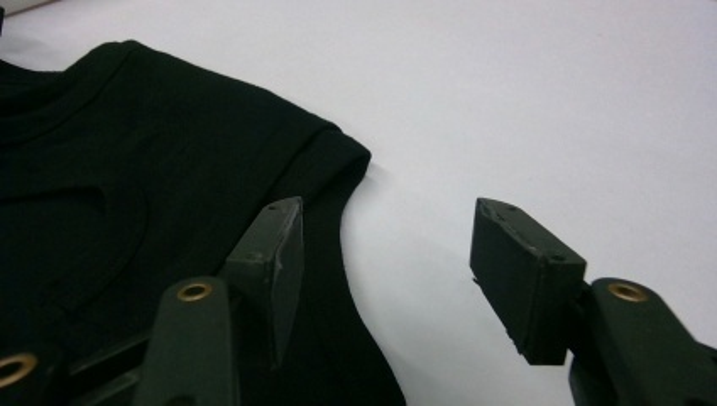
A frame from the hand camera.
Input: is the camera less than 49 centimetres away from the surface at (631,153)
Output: yes
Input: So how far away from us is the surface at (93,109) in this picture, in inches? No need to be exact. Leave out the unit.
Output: 9
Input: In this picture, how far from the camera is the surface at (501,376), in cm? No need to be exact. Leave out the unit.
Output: 13
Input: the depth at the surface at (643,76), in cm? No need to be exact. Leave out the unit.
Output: 25
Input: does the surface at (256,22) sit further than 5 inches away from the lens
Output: yes
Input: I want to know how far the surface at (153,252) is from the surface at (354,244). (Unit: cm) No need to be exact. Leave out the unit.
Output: 9
